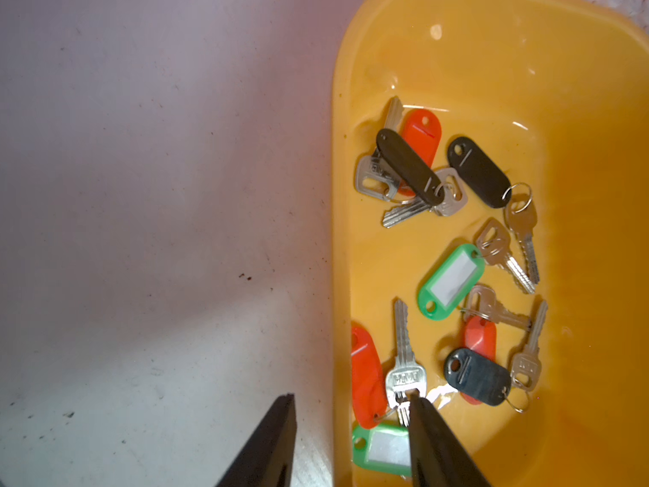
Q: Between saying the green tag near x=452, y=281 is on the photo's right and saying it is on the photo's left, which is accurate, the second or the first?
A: the first
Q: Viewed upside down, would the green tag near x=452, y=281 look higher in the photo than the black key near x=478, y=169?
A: yes
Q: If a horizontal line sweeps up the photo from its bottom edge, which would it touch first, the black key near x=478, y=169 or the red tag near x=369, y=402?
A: the red tag
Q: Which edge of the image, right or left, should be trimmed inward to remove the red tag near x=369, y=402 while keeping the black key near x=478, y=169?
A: left
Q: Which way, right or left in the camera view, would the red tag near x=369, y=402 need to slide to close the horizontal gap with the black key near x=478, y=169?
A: right
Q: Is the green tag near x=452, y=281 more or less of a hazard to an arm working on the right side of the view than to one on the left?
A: more
